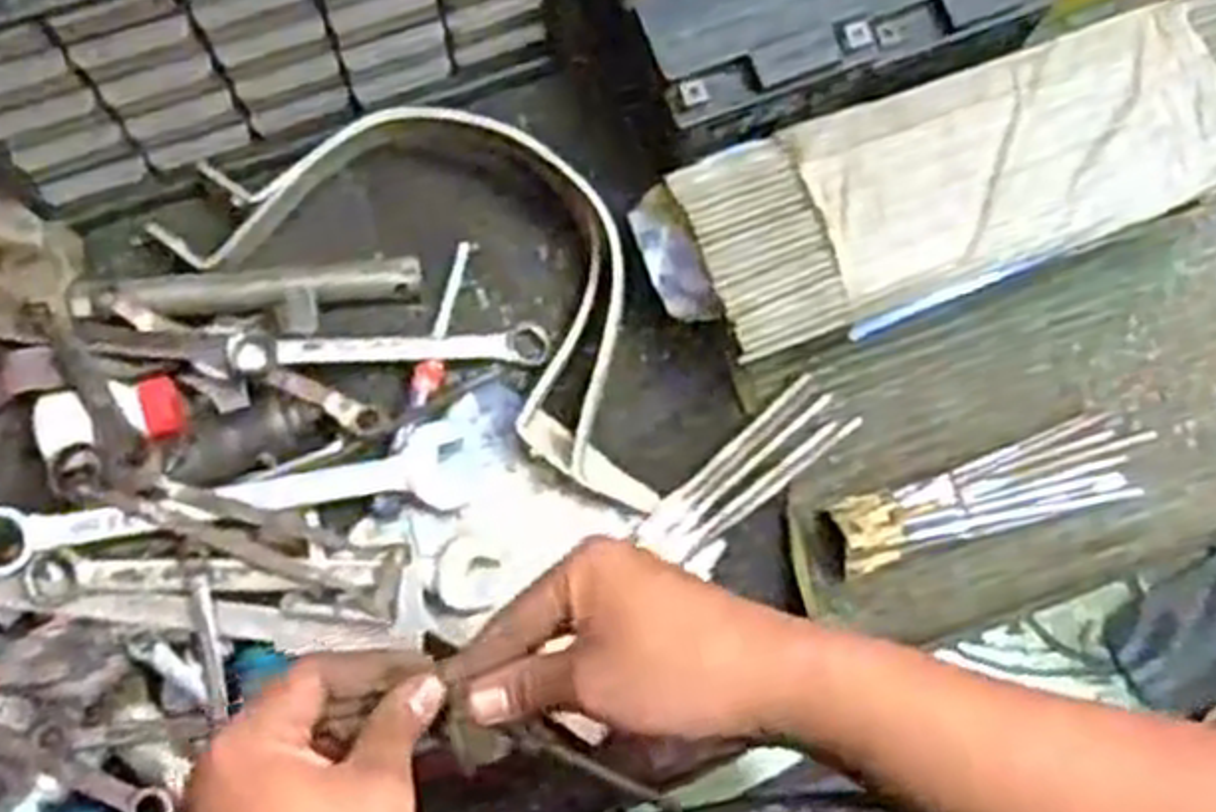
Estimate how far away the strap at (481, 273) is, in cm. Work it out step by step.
Edge pixels: (223, 237), (656, 502)
Physical size parallel to the image plane ≈ 26.9 cm
Apparent size = √((656 - 223)² + (502 - 237)²) = 508 px
Focal length ≈ 1410 px
Depth = focal length · physical size / apparent size = 1410 · 26.9 / 508 = 74.7 cm
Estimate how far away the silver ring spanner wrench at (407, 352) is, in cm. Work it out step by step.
Edge pixels: (231, 354), (545, 350)
Physical size parallel to the image plane ≈ 16.4 cm
Apparent size = √((545 - 231)² + (354 - 350)²) = 314 px
Depth = focal length · physical size / apparent size = 1410 · 16.4 / 314 = 73.6 cm
